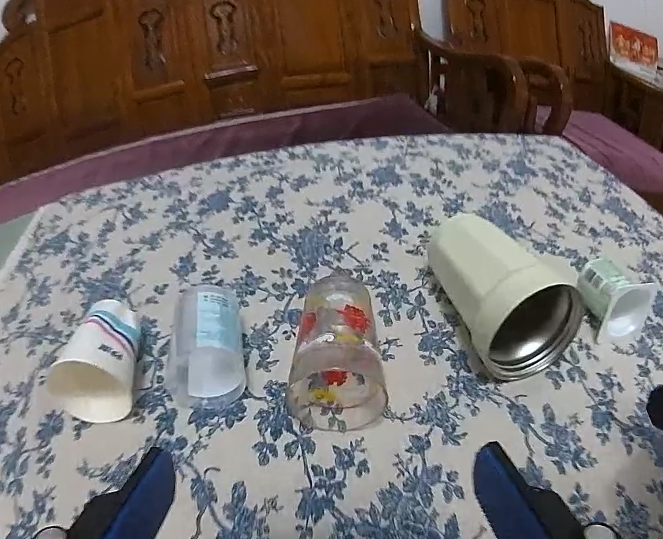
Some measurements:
Can you estimate how far the small white yogurt cup @ (617, 297) is from the striped paper cup @ (98, 361)? Tell me briefly.
Answer: roughly 41.6 cm
Could you estimate how far the spot at (131, 38) is from the camera? Tell me briefly.
Answer: Estimated at 105.2 cm.
I need the actual distance from the spot at (452, 524) to the cream steel-lined tumbler @ (503, 297), not the on-screen one. Answer in a sentence.
Answer: It comes to 15.3 cm.
In this photo, does the striped paper cup @ (98, 361) lie less than 43 cm from the point the shot was taken from?
Answer: yep
Relative to the camera, is the small white yogurt cup @ (617, 297) nearer than the carved wooden sofa @ (259, 47)?
Answer: yep
Could you estimate how far the blue label @ (208, 343) is from the camera? Tell me briefly.
Answer: About 27.5 cm from the camera.
